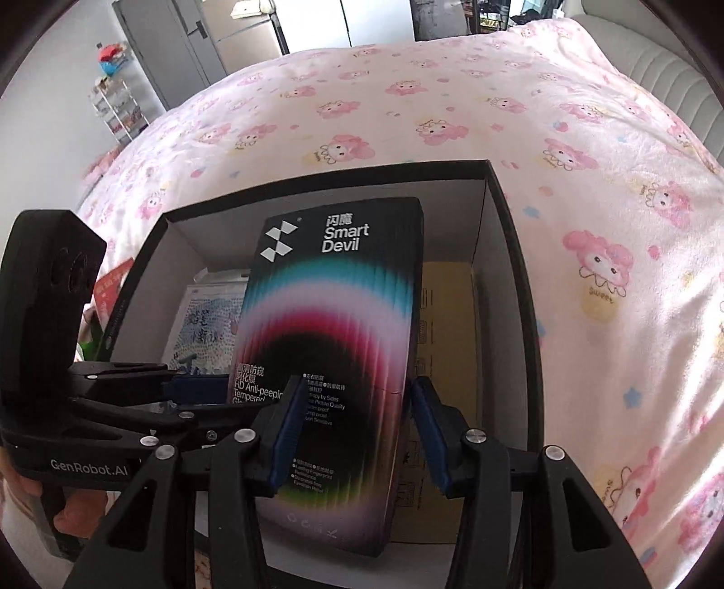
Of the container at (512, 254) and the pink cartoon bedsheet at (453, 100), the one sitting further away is the pink cartoon bedsheet.
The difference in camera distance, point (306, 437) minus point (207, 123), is -39.6 centimetres.
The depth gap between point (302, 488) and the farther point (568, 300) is 7.5 centimetres.
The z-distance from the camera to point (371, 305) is 12.4 centimetres.
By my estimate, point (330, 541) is 9.5 centimetres from the camera.
